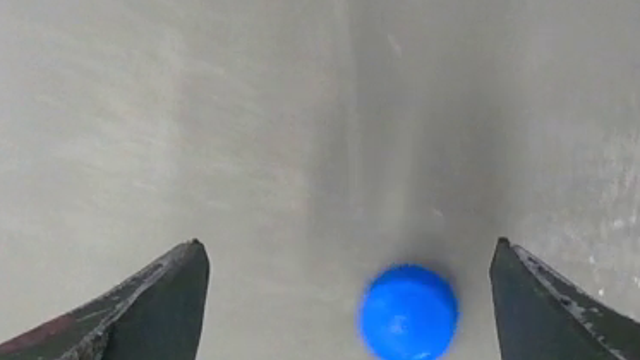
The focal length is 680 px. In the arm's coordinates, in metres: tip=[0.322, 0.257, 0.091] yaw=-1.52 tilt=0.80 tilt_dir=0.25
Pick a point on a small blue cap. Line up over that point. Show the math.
Small blue cap: at (410, 307)
Where the gripper would land: (394, 212)
Error right in the image: about 0.006 m
Error up in the image: about -0.028 m
Image right, in the arm's axes = (cos(yaw), sin(yaw)) = (cos(-1.52), sin(-1.52)) = (0.051, -0.999)
Image up, in the arm's axes = (-sin(yaw), cos(yaw)) = (0.999, 0.051)
Move = error right * image right + error up * image up = 0.006 * (0.051, -0.999) + (-0.028) * (0.999, 0.051) = (-0.028, -0.007) m
Goal = tip + move = (0.322, 0.257) + (-0.028, -0.007) = (0.294, 0.250) m
Length of the move = sqrt((-0.028)^2 + (-0.007)^2) = 0.029 m
Lined up to begin with (within 0.02 m)? 0.029 >= 0.02, so no
